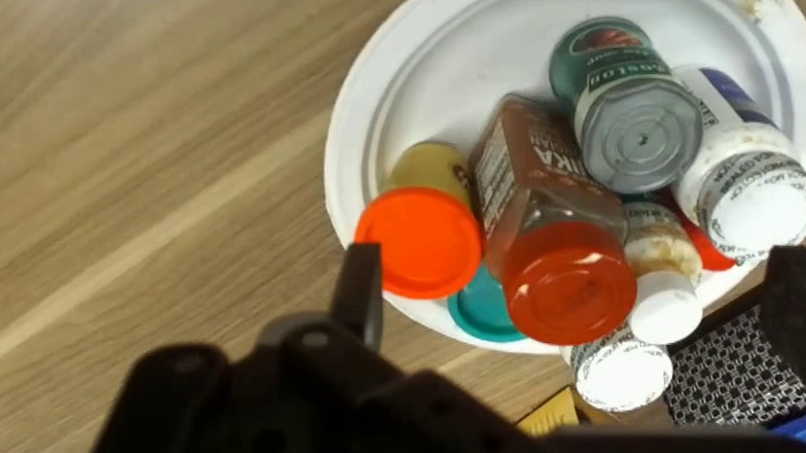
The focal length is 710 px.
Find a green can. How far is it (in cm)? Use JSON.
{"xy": [634, 111], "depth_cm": 24.4}
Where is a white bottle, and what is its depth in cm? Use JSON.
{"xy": [746, 189], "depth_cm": 24.4}
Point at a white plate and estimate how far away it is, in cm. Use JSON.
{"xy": [457, 51], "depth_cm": 29.9}
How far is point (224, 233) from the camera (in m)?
0.348
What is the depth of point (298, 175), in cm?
33.3
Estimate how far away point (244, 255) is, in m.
0.355
